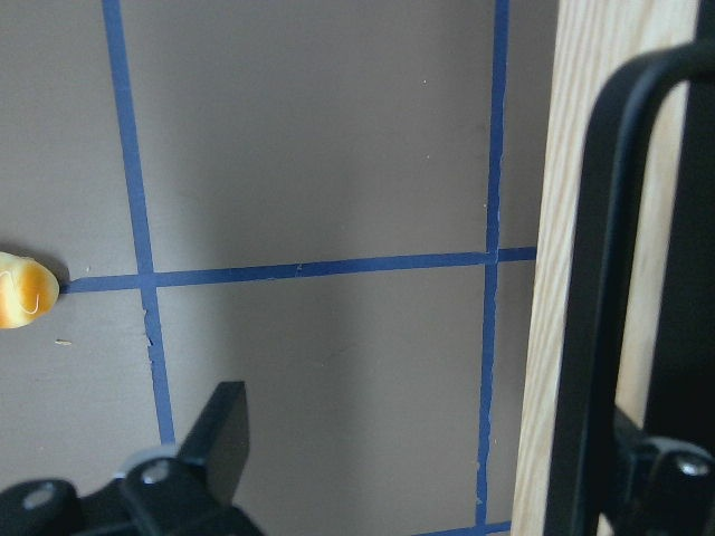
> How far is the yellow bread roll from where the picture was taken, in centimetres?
30.9
